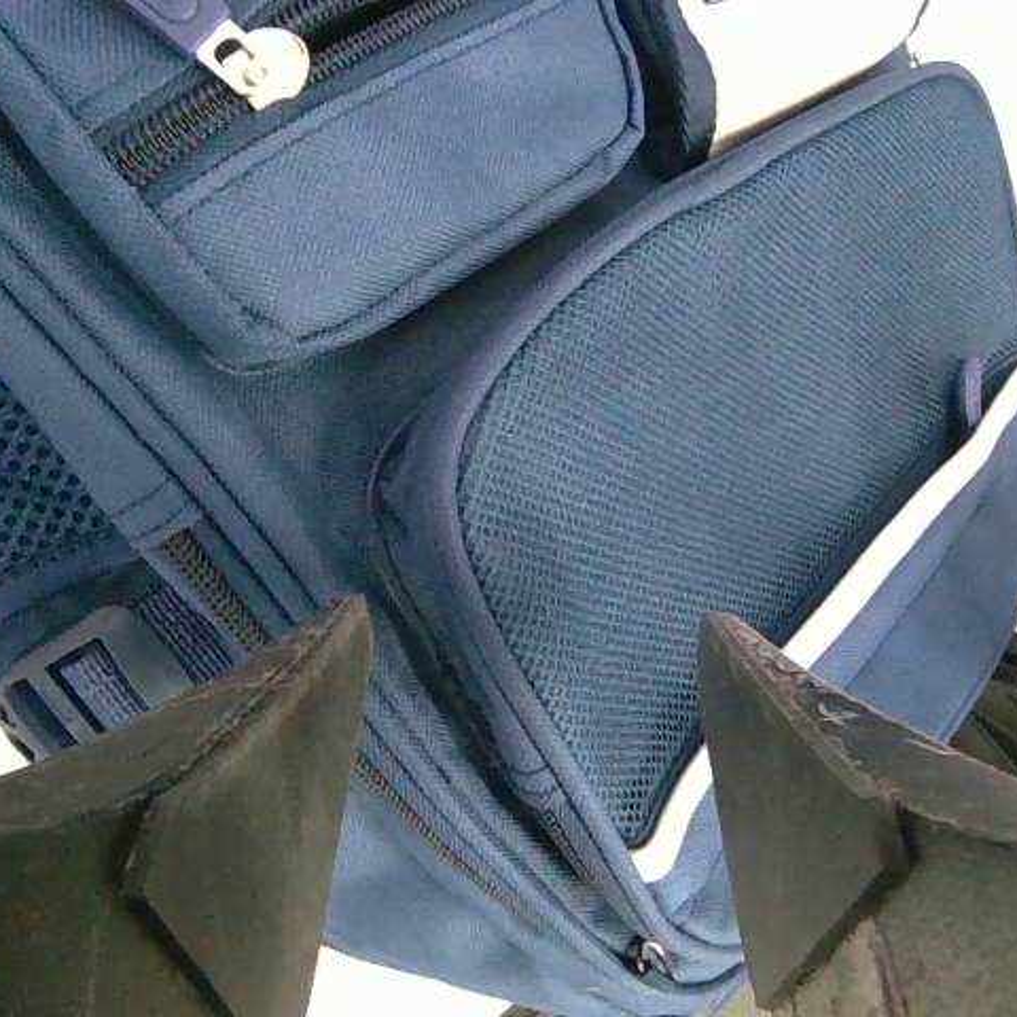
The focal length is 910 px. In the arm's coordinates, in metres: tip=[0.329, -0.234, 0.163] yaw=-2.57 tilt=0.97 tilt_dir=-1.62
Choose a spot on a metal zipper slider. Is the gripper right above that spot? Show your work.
Metal zipper slider: pixel (257, 62)
Spot straight below the gripper: (481, 618)
Gap right in the image ≈ -0.031 m
Gap up in the image ≈ 0.089 m
Image right, in the arm's axes = (cos(yaw), sin(yaw)) = (cos(-2.57), sin(-2.57)) = (-0.841, -0.541)
Image up, in the arm's axes = (-sin(yaw), cos(yaw)) = (0.541, -0.841)
Move = gap right × image right + gap up × image up = -0.031 × (-0.841, -0.541) + 0.089 × (0.541, -0.841) = (0.074, -0.058) m
Goal = tip + move = (0.329, -0.234) + (0.074, -0.058) = (0.403, -0.292) m
Distance to move = √(0.074² + (-0.058)²) = 0.094 m
Lined up (within 0.02 m)? 0.094 ≥ 0.02, so no
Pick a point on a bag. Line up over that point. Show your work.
Bag: pixel (513, 369)
Spot straight below the gripper: (481, 618)
Gap right in the image ≈ 0.009 m
Gap up in the image ≈ 0.043 m
Image right, in the arm's axes = (cos(yaw), sin(yaw)) = (cos(-2.57), sin(-2.57)) = (-0.841, -0.541)
Image up, in the arm's axes = (-sin(yaw), cos(yaw)) = (0.541, -0.841)
Move = gap right × image right + gap up × image up = 0.009 × (-0.841, -0.541) + 0.043 × (0.541, -0.841) = (0.016, -0.041) m
Goal = tip + move = (0.329, -0.234) + (0.016, -0.041) = (0.345, -0.275) m
Distance to move = √(0.016² + (-0.041)²) = 0.044 m
Lined up before the move (within 0.02 m)? 0.044 ≥ 0.02, so no
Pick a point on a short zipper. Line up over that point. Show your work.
Short zipper: pixel (202, 111)
Spot straight below the gripper: (481, 618)
Gap right in the image ≈ -0.038 m
Gap up in the image ≈ 0.081 m
Image right, in the arm's axes = (cos(yaw), sin(yaw)) = (cos(-2.57), sin(-2.57)) = (-0.841, -0.541)
Image up, in the arm's axes = (-sin(yaw), cos(yaw)) = (0.541, -0.841)
Move = gap right × image right + gap up × image up = -0.038 × (-0.841, -0.541) + 0.081 × (0.541, -0.841) = (0.076, -0.048) m
Goal = tip + move = (0.329, -0.234) + (0.076, -0.048) = (0.405, -0.282) m
Distance to move = √(0.076² + (-0.048)²) = 0.090 m
Lined up before the move (within 0.02 m)? 0.090 ≥ 0.02, so no
